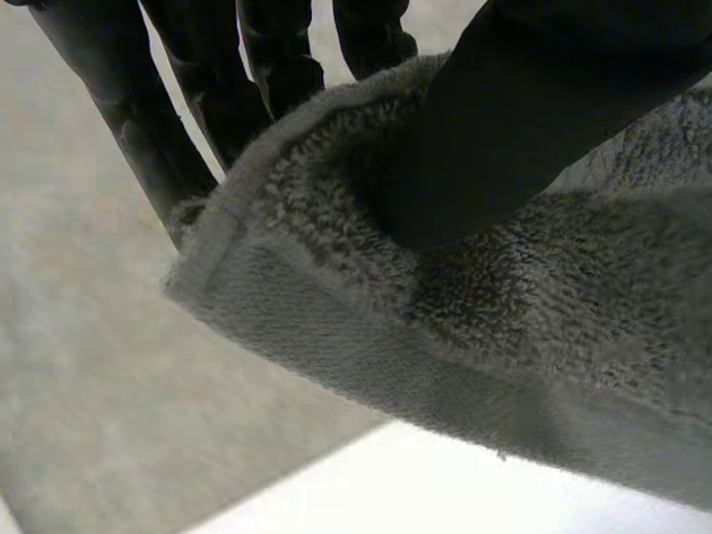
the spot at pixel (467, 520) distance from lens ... 54.0 cm
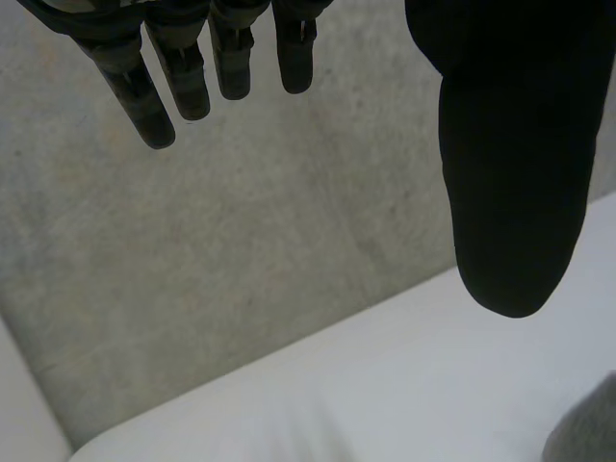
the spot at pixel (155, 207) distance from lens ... 62.4 cm
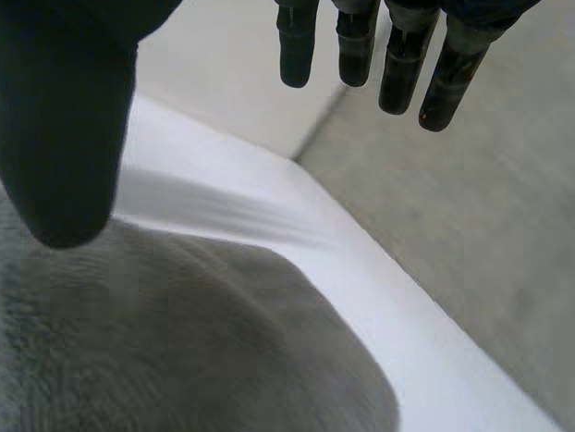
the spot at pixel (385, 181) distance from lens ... 78.7 cm
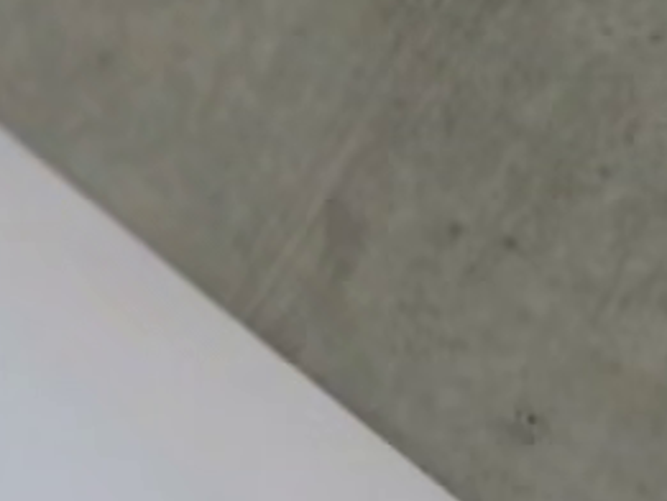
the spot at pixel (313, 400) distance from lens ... 71.8 cm
